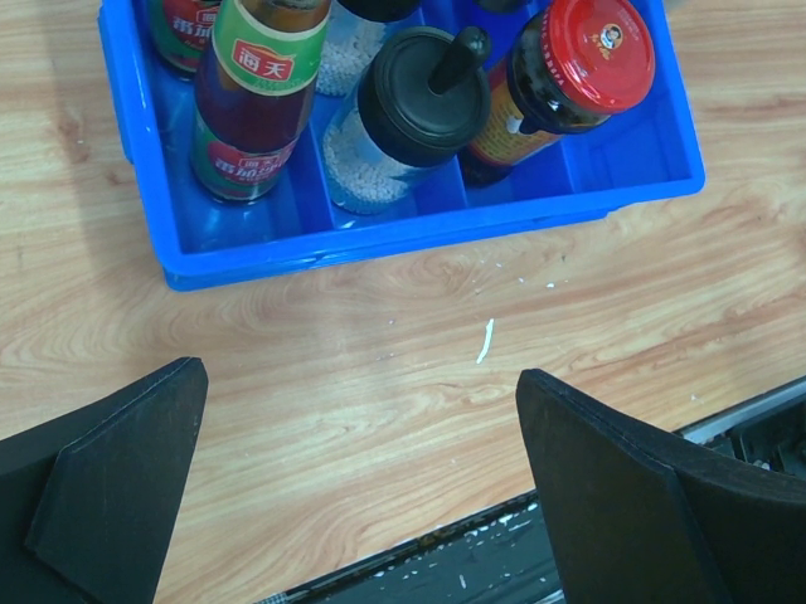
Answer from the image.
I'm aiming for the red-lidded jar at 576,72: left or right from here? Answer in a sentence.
The lateral correction needed for the red-lidded jar at 576,72 is to the right.
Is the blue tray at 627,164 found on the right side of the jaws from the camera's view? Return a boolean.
true
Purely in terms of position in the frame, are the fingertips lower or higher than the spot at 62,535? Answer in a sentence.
In the frame, the fingertips appear higher than the spot at 62,535.
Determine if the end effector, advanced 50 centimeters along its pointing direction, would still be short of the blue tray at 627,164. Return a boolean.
false
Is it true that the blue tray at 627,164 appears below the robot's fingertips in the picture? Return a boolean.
False.
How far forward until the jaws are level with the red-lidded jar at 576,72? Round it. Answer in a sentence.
The forward distance from the fingertips along the gripper's pointing direction to the red-lidded jar at 576,72 is 17 centimeters.
